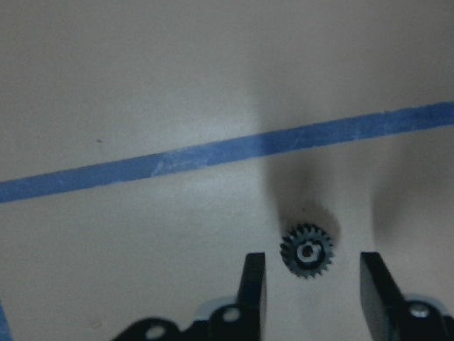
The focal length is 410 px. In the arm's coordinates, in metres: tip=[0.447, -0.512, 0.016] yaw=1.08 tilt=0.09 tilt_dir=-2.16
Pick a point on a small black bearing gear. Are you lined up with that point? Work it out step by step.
Small black bearing gear: pixel (307, 248)
Going straight down, the gripper lands at: (313, 258)
Offset right in the image ≈ -0.002 m
Offset up in the image ≈ 0.004 m
Image right, in the arm's axes = (cos(yaw), sin(yaw)) = (cos(1.08), sin(1.08)) = (0.471, 0.882)
Image up, in the arm's axes = (-sin(yaw), cos(yaw)) = (-0.882, 0.471)
Move = offset right · image right + offset up · image up = -0.002 · (0.471, 0.882) + 0.004 · (-0.882, 0.471) = (-0.004, 0.000) m
New position = tip + move = (0.447, -0.512) + (-0.004, 0.000) = (0.443, -0.512) m
Length of the move = √((-0.004)² + 0.000²) = 0.004 m
Lined up (within 0.02 m)? 0.004 < 0.02, so yes
